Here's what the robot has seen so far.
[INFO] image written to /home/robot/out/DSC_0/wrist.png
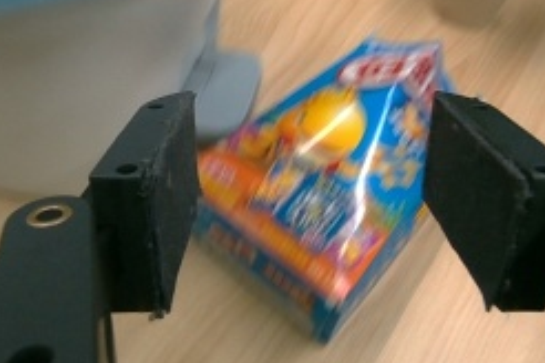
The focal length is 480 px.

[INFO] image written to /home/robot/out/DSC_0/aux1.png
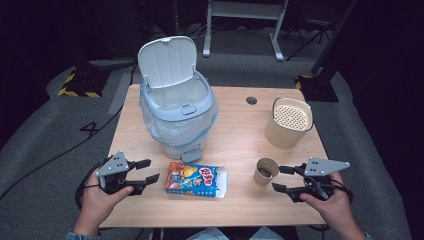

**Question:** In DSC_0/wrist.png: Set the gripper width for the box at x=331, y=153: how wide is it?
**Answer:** 8.7 cm.

